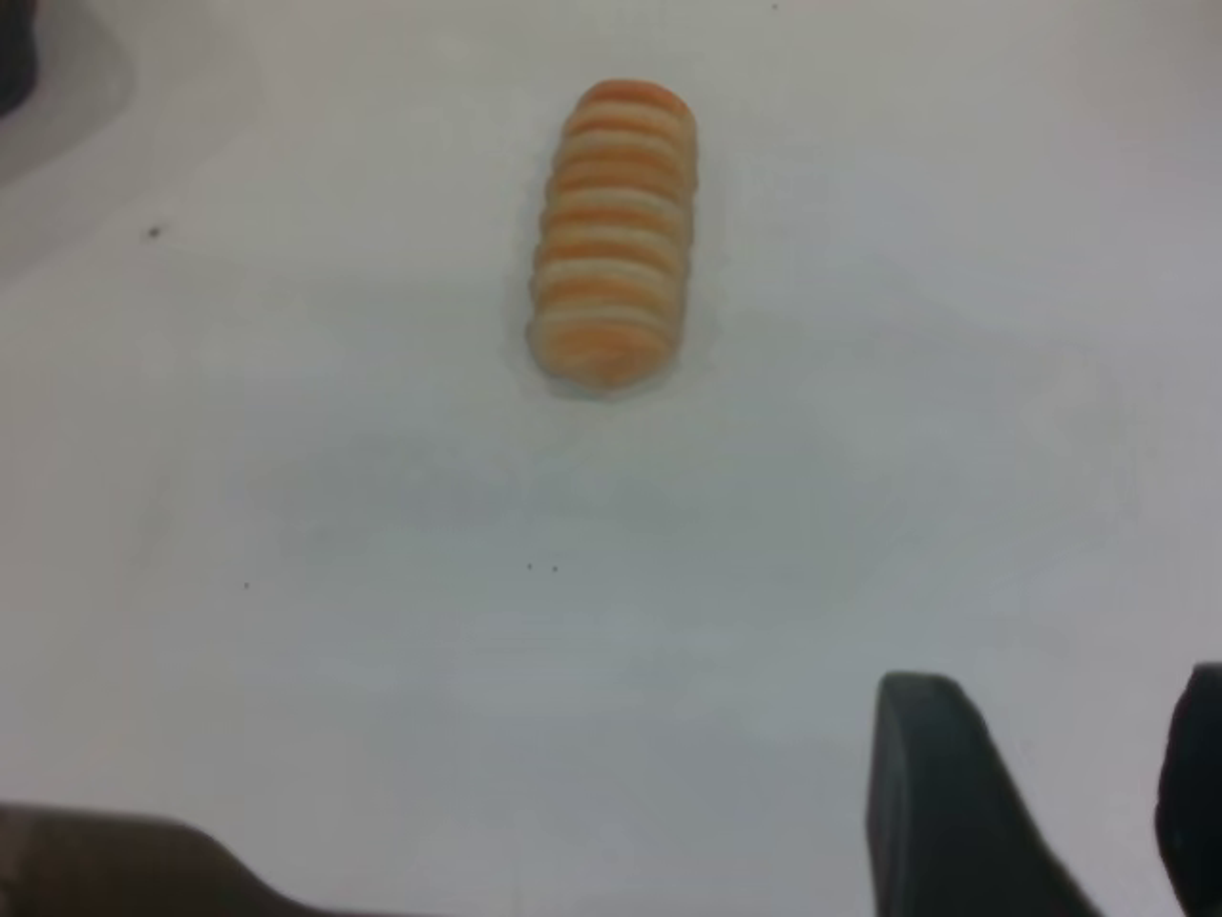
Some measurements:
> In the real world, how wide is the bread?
approximately 6.3 centimetres
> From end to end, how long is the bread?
approximately 13.8 centimetres
